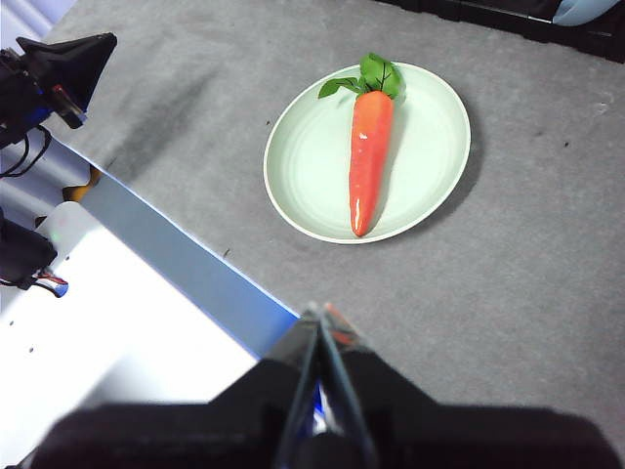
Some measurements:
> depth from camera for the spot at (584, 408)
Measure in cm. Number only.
30.5
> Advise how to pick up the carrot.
Grip gently across its thick middle
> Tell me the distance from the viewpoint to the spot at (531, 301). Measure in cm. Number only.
34.2
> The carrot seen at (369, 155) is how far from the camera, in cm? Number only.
39.8
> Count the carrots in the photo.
One carrot
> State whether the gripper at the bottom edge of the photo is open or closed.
The gripper looks closed, with its fingertips together.
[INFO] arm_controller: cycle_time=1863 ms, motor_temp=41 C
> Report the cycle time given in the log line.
1863 ms
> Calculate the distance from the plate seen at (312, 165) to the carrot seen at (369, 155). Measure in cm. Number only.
7.7
